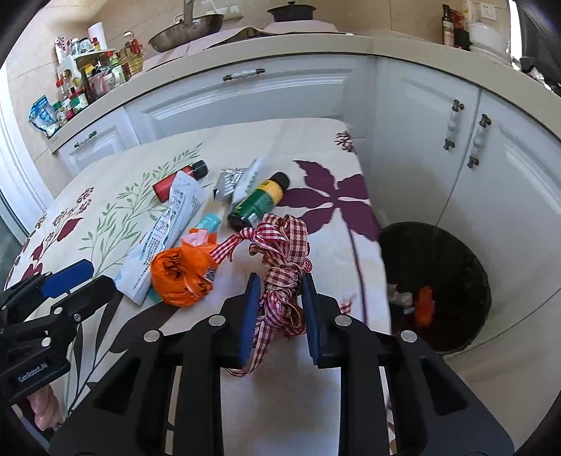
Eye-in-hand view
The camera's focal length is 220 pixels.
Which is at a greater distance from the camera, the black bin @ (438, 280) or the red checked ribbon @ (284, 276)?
The black bin
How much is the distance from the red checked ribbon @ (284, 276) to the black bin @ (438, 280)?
Roughly 45.5 cm
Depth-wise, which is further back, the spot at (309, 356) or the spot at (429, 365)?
The spot at (309, 356)
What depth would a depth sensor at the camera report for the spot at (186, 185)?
Roughly 17.2 cm
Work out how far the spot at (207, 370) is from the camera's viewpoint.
Roughly 5.1 cm
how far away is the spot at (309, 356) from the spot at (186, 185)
Roughly 16.0 cm
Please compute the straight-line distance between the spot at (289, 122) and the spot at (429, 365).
Roughly 37.8 cm
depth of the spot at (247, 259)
Roughly 16.1 cm
